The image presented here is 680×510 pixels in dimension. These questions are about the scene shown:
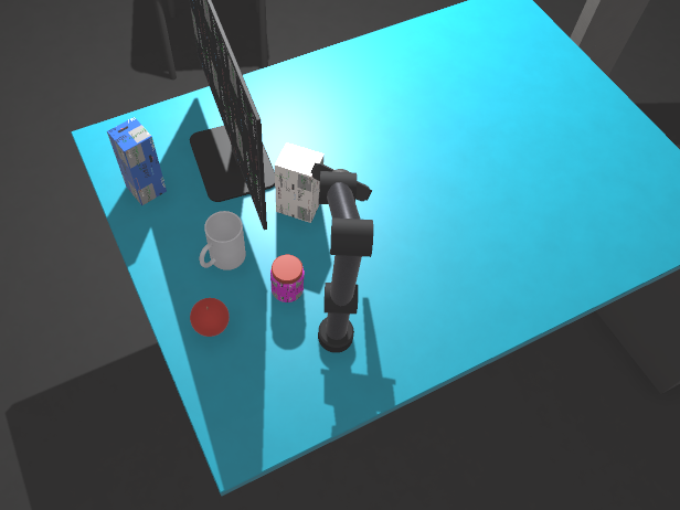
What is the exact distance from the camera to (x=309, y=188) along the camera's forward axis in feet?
4.707

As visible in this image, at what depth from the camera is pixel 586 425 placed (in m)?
2.095

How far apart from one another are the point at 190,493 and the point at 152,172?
3.185ft

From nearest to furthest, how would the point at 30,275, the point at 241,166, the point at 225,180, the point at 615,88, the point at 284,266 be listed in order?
the point at 284,266 < the point at 241,166 < the point at 225,180 < the point at 615,88 < the point at 30,275

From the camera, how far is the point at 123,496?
189.3cm

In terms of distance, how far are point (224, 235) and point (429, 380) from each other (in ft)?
1.787

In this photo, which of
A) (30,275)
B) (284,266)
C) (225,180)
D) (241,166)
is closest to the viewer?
(284,266)

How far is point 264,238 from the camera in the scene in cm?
151.7

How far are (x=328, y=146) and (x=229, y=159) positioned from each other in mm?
249

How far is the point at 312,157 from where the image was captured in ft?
4.677

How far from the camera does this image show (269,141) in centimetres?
166.4

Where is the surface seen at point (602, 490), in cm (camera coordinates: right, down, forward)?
(76.7, 69.1, 199.6)

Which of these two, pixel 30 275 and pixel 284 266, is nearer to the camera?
pixel 284 266

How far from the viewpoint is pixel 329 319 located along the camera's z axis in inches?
51.26

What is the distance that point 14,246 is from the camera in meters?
2.289

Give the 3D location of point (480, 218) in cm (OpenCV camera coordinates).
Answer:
(32.9, -8.7, 158.4)

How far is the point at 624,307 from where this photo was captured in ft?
7.081

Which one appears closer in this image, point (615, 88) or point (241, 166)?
point (241, 166)

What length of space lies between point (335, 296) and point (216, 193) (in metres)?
0.510

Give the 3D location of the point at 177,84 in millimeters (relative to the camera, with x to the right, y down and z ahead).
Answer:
(-670, -701, 2726)

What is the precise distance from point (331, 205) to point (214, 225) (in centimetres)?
45.1

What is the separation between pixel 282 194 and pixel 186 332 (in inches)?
14.52

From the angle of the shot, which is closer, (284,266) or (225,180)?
(284,266)
